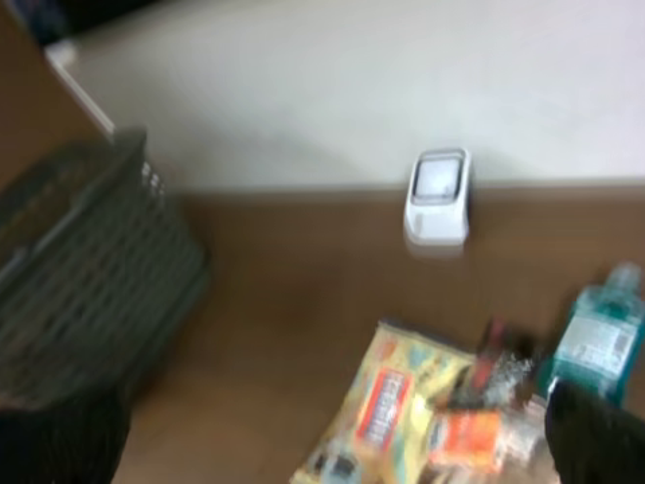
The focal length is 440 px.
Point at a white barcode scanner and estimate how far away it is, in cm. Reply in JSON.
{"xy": [440, 186], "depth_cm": 64.3}
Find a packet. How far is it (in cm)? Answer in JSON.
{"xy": [371, 448], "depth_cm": 45.7}
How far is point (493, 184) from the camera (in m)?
0.709
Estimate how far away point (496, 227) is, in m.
0.646
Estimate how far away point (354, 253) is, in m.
0.720
